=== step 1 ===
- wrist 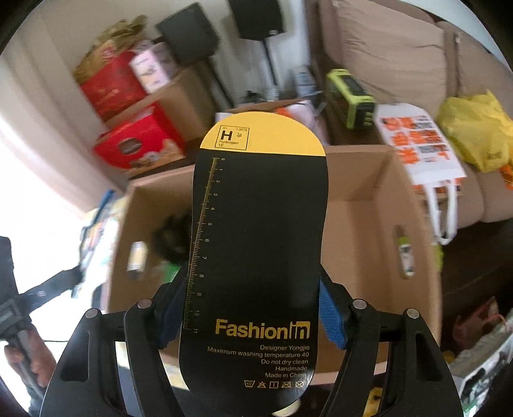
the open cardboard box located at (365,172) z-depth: 235 millimetres.
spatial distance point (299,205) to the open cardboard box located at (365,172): 179 millimetres.
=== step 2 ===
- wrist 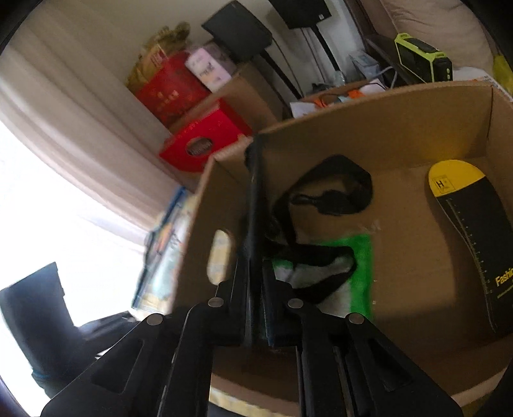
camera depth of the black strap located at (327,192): 240 millimetres.
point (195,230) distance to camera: 202 millimetres.
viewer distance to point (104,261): 512 millimetres.
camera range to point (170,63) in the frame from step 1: 549 millimetres.
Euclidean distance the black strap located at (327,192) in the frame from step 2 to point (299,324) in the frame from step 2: 197 millimetres.
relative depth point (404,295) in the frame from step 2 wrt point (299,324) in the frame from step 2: 70 millimetres.
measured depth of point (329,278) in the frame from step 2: 163 millimetres.
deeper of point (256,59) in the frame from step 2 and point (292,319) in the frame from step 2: Point (256,59) in the frame from step 2.
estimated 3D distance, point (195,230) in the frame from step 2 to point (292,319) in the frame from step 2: 154 millimetres.
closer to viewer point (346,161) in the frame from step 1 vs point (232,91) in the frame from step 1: Point (346,161) in the frame from step 1.
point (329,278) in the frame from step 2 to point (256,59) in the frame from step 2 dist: 911 millimetres.
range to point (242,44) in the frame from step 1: 683 millimetres.
